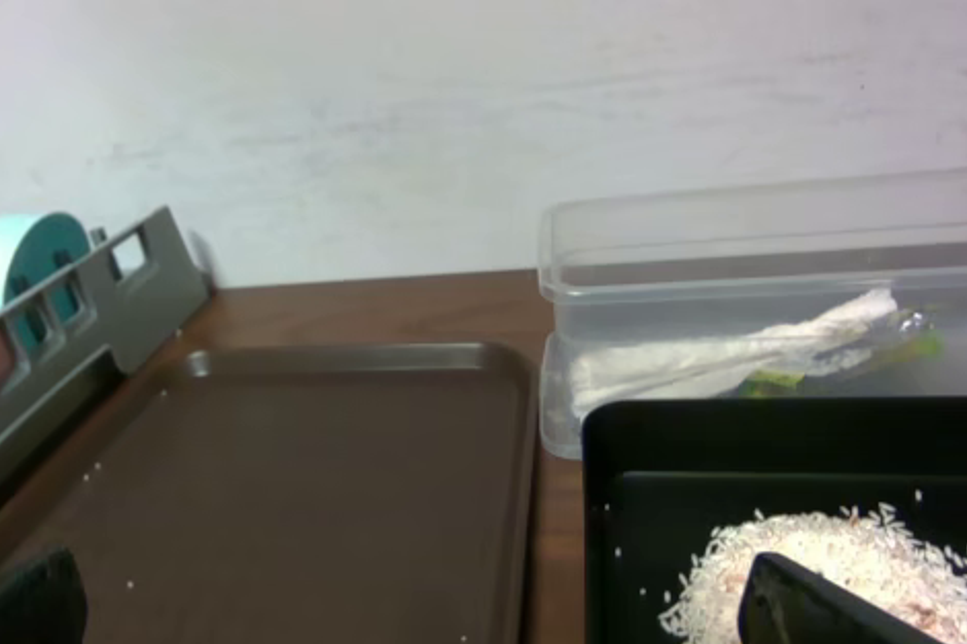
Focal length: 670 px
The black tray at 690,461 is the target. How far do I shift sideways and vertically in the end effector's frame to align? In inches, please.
Right by 5.8 in / down by 4.6 in.
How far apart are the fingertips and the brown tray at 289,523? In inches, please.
Roughly 11.0 in.
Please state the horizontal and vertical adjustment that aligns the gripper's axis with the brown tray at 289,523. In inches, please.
Left by 2.5 in / down by 6.2 in.
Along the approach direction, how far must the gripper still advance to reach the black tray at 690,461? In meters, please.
Roughly 0.224 m.
